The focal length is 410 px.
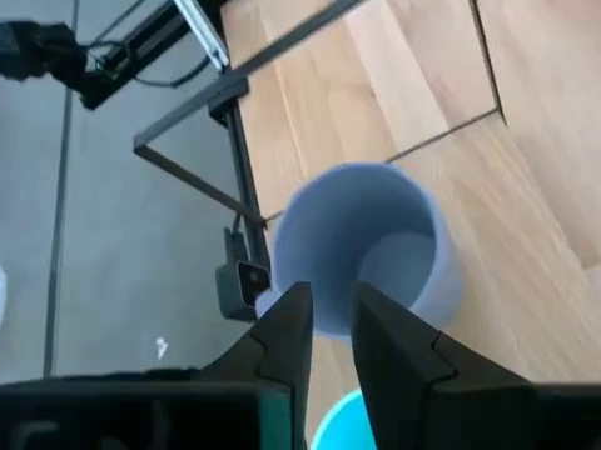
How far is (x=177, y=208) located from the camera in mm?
1928

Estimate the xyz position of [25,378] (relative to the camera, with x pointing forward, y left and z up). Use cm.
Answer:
(214.9, 146.8, -81.9)

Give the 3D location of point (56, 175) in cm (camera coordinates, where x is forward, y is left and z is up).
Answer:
(265.2, 159.3, 32.4)

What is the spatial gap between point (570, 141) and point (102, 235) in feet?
7.467

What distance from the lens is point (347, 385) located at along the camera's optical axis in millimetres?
280

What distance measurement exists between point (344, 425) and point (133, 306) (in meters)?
1.889

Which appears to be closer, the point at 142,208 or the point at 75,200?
the point at 142,208

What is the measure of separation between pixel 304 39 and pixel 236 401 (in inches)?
19.23

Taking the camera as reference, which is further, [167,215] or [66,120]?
[66,120]

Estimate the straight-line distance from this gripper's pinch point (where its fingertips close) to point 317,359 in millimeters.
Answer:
205

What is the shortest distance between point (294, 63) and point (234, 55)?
0.107 m

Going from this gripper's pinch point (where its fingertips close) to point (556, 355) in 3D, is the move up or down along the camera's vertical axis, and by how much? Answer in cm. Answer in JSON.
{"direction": "down", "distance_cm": 5.2}

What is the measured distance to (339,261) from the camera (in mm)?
258

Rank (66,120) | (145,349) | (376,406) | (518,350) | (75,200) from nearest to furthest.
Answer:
1. (376,406)
2. (518,350)
3. (145,349)
4. (75,200)
5. (66,120)

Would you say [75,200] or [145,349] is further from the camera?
[75,200]

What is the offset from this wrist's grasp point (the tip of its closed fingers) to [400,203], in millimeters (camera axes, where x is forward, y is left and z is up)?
(125, -47, 32)

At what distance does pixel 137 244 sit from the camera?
200.0cm

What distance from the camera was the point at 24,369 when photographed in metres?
2.174

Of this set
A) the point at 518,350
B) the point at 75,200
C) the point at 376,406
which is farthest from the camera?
the point at 75,200

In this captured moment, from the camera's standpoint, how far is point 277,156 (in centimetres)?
43.2

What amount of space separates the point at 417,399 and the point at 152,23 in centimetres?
70.1

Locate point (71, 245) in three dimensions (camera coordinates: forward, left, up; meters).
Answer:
(2.306, 1.300, -0.117)

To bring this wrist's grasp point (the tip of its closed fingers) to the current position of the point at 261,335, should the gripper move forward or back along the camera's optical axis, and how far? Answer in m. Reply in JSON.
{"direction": "back", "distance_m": 0.036}

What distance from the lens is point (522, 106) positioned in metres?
0.313

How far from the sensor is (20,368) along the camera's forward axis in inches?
86.61

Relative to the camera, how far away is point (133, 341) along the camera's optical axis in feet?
5.907

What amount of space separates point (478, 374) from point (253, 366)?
34mm
